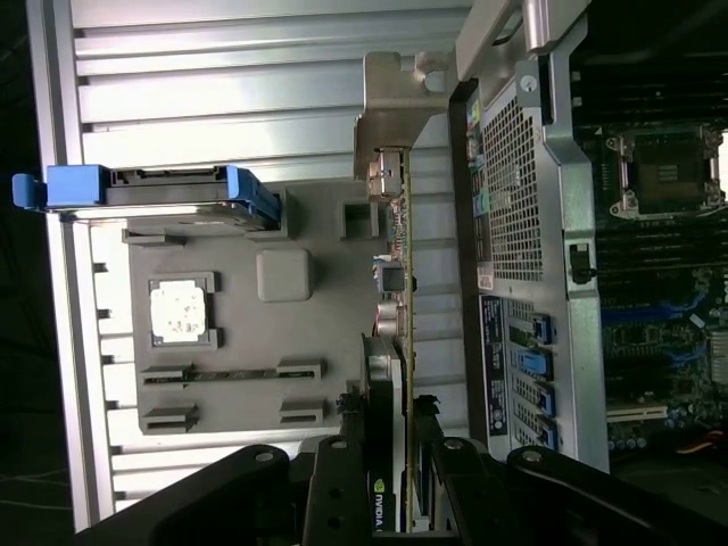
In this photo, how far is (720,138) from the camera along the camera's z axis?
36.6 cm

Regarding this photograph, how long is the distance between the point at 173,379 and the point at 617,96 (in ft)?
1.408

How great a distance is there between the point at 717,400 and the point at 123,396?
51.2cm

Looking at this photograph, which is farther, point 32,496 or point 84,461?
point 32,496

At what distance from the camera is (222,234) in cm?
36.4

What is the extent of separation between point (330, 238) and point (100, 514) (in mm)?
317

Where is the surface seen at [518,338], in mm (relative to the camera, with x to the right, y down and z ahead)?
(122, 47, 350)

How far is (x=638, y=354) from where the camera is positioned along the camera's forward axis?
1.230 ft

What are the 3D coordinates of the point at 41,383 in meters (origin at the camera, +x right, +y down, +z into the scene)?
(-0.886, 0.291, 1.221)

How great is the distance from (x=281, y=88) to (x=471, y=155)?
17.1 centimetres

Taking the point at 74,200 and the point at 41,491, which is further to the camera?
the point at 41,491

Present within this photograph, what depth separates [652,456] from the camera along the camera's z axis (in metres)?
0.366

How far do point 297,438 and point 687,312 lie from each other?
352 mm

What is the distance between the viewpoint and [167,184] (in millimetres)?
230

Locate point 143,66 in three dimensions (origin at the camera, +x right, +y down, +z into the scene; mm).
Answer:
(-188, -182, 380)

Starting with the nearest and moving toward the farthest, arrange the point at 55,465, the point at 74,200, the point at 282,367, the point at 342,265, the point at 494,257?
the point at 74,200 < the point at 494,257 < the point at 282,367 < the point at 342,265 < the point at 55,465

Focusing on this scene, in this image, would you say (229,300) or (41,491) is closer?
(229,300)

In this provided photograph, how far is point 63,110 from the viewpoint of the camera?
380 millimetres

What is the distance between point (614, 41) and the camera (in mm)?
335

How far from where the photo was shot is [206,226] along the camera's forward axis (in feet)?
0.989

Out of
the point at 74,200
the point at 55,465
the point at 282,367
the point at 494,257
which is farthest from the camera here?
the point at 55,465

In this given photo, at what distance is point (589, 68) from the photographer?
14.26 inches

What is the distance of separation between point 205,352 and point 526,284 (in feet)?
0.861
